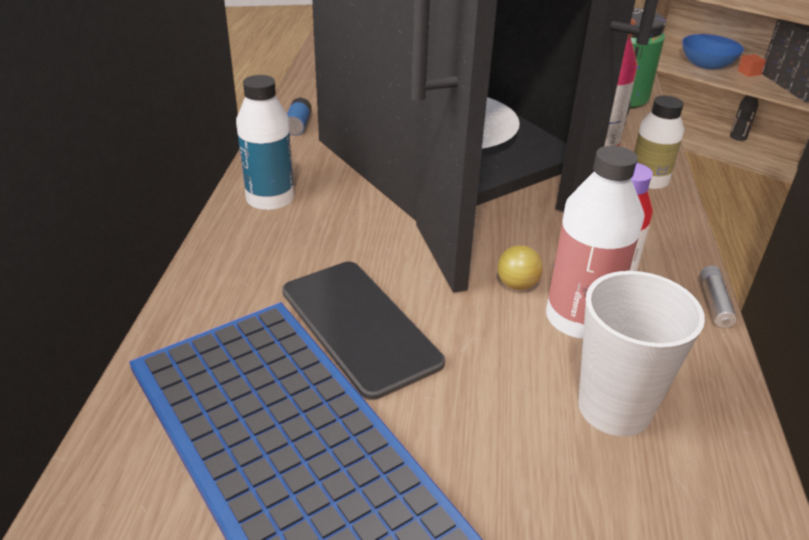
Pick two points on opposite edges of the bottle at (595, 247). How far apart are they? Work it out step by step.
True size ≈ 16.2 cm
Edges: (573, 336), (620, 147)
Apparent size = sqrt((620 - 573)^2 + (336 - 147)^2) = 195 px
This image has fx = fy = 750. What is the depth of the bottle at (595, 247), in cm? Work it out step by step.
Distance from the camera = focal length * true size / apparent size = 750 * 16.2 / 195 = 62.3 cm
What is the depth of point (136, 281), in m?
1.043
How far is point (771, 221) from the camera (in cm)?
194.4
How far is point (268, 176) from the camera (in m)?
0.746
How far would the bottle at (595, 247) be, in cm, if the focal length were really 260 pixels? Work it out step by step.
Distance from the camera = focal length * true size / apparent size = 260 * 16.2 / 195 = 21.6 cm
